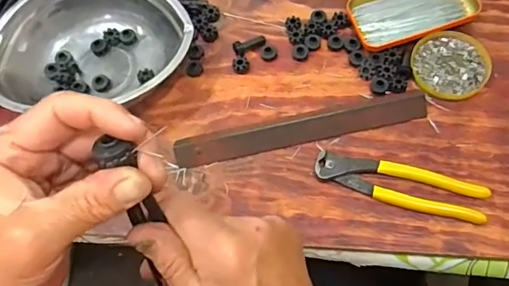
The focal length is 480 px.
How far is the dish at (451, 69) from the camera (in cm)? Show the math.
Opposite edges: (410, 65), (492, 65)
Physical span parallel to the image plane ≈ 9.0 cm
Apparent span = 492 − 410 = 82 px
Distance = focal length × physical span ÷ apparent span = 480 × 9.0 ÷ 82 = 52.7 cm
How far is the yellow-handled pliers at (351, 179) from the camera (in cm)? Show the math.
Opposite edges: (314, 173), (486, 216)
Physical span parallel to the image plane ≈ 17.2 cm
Apparent span = √((486 − 314)² + (216 − 173)²) = 177 px
Distance = focal length × physical span ÷ apparent span = 480 × 17.2 ÷ 177 = 46.6 cm
